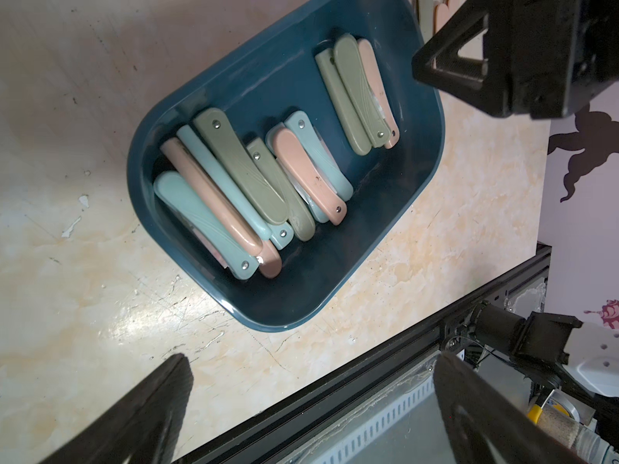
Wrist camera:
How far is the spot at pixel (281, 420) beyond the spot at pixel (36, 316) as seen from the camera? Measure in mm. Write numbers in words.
One hundred eighteen millimetres

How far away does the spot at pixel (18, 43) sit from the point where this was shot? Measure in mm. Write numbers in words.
One hundred forty millimetres

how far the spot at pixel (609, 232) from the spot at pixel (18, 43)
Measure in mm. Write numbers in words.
Eight hundred ninety-four millimetres

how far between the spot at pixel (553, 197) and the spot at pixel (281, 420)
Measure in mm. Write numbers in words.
Seven hundred thirty-two millimetres

